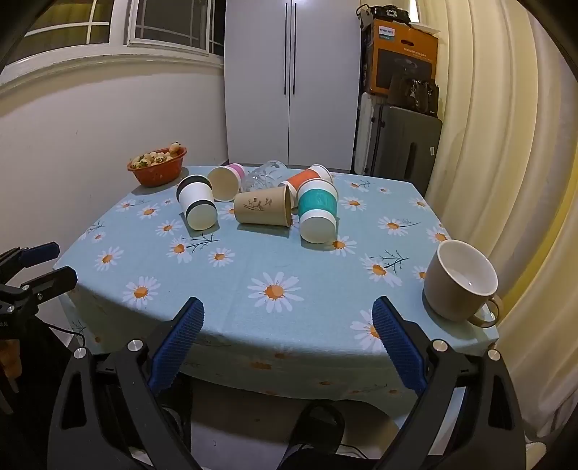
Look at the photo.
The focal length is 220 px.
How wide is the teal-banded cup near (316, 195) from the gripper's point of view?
57 mm

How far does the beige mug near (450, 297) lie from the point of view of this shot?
195 mm

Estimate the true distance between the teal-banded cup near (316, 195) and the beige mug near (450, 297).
243 mm

